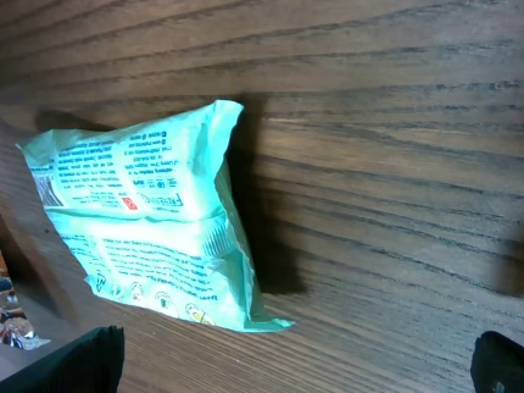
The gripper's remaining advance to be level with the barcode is 78 millimeters.
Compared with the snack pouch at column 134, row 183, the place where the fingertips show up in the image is lower.
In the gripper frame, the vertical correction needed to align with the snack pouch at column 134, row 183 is 25 millimeters up.
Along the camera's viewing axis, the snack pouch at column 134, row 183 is 125 millimeters out.
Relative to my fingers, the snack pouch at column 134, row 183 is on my left.
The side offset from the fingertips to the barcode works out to 105 millimeters to the left.
